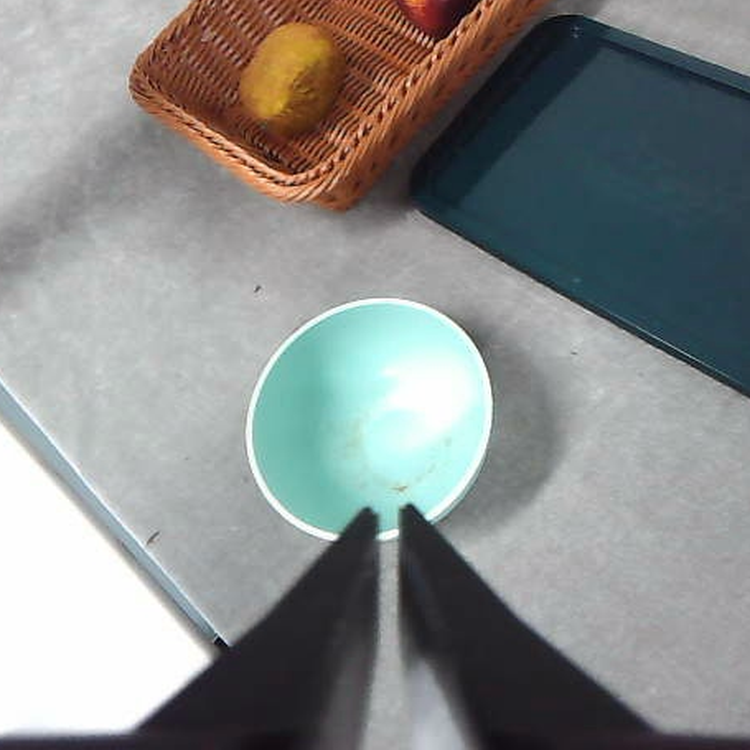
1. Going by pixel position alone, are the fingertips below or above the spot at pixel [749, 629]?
Above.
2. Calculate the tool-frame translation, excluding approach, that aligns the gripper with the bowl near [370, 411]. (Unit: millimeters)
Left: 9 millimeters; down: 105 millimeters.
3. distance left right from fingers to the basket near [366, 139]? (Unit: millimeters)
Left: 11 millimeters.
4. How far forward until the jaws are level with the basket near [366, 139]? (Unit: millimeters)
316 millimeters.
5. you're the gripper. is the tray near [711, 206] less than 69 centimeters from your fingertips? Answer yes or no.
Yes.
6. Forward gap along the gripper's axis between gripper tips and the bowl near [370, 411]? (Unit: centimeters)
26.3 centimeters.
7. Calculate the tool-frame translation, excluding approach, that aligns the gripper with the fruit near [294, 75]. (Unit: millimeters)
Left: 56 millimeters; up: 65 millimeters.
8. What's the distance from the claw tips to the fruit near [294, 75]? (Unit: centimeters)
39.0 centimeters.
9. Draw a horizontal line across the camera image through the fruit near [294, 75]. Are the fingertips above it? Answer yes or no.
No.
